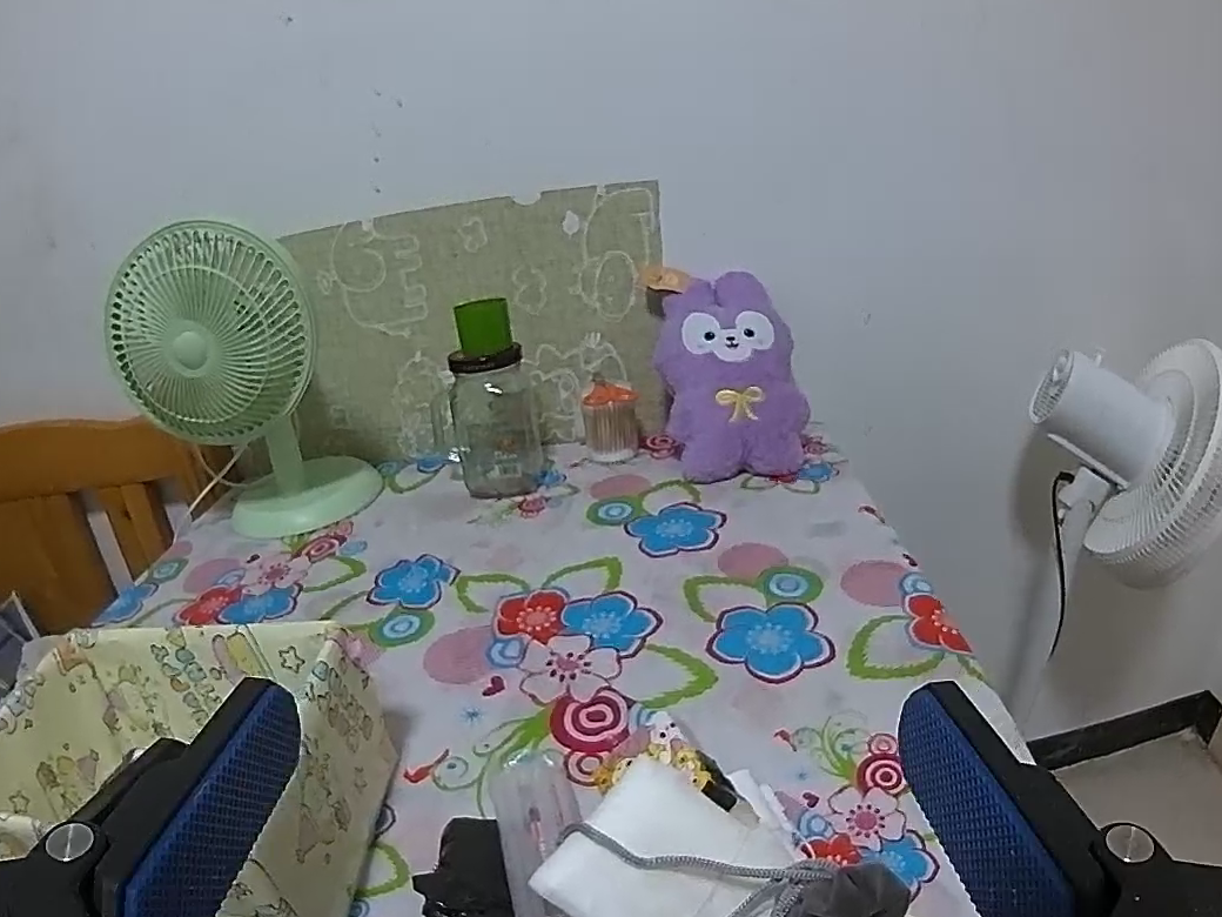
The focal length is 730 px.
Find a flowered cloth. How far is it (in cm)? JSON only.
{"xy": [756, 610], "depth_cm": 48.4}
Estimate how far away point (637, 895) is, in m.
0.24
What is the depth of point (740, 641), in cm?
45.6
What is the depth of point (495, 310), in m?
0.66
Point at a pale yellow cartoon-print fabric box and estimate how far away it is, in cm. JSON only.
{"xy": [103, 695], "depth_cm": 35.6}
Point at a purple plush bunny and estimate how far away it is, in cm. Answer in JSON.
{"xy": [723, 350], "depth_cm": 68.7}
